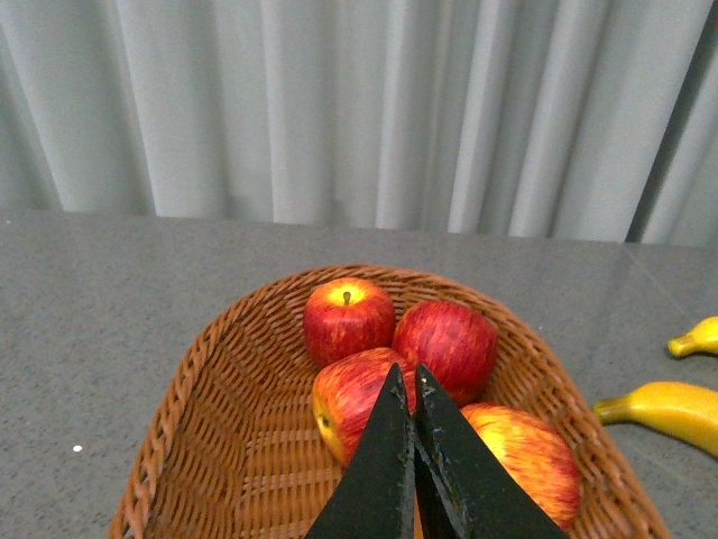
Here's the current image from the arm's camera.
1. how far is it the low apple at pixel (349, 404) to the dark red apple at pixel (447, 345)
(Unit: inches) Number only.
3
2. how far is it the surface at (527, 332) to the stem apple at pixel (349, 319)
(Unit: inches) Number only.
5
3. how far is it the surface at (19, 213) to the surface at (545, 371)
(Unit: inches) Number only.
27
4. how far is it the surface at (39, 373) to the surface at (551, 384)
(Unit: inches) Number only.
15
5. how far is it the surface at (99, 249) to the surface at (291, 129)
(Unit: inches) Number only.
11
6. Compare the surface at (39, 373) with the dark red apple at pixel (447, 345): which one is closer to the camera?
dark red apple at pixel (447, 345)
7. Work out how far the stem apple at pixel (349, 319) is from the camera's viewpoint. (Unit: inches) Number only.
12
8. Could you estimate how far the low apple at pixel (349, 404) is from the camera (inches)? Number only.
10
